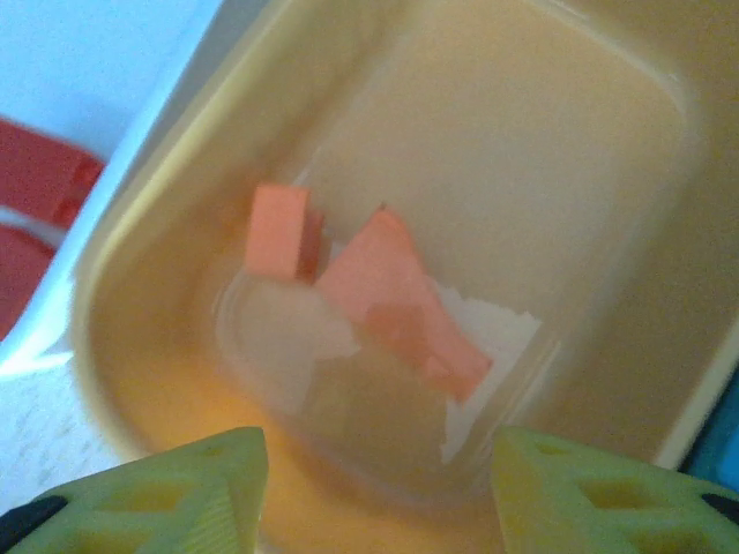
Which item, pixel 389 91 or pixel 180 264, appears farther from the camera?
pixel 389 91

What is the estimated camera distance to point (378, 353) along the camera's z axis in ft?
0.59

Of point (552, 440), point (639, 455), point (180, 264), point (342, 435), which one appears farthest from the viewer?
point (342, 435)

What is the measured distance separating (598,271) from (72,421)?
224mm

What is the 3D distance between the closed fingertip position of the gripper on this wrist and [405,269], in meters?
0.07

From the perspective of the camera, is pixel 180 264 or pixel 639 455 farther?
pixel 180 264

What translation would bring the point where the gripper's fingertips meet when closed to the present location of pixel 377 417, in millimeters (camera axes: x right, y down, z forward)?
(1, 19, 86)

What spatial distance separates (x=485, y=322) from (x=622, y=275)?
0.06 metres

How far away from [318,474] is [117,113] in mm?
174

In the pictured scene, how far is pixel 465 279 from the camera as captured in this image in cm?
18.4

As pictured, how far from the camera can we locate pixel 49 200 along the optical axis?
0.16m

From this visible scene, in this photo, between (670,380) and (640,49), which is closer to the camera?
(670,380)

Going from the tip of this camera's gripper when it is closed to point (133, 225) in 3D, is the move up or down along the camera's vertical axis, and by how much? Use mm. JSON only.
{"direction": "up", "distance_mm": 51}

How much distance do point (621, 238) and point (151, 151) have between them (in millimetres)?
175

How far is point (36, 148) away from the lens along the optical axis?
16.3cm

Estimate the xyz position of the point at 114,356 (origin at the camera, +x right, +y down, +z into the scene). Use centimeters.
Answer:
(-7.4, 2.2, 13.0)

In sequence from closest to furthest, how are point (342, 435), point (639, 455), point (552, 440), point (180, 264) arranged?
point (552, 440) < point (639, 455) < point (180, 264) < point (342, 435)

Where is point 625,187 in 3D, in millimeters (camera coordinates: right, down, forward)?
(106, -39, 186)

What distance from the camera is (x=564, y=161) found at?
0.19 meters

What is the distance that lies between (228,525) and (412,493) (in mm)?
118

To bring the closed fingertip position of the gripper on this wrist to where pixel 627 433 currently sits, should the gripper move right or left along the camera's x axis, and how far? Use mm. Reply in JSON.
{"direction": "right", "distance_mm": 73}

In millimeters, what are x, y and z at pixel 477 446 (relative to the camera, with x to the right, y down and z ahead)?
(42, 64, 176)

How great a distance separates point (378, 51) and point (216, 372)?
145 mm

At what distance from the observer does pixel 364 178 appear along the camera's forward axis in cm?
18.9

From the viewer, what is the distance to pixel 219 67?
0.434ft

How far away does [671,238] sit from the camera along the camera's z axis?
174 mm

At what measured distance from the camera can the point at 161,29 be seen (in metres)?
0.20
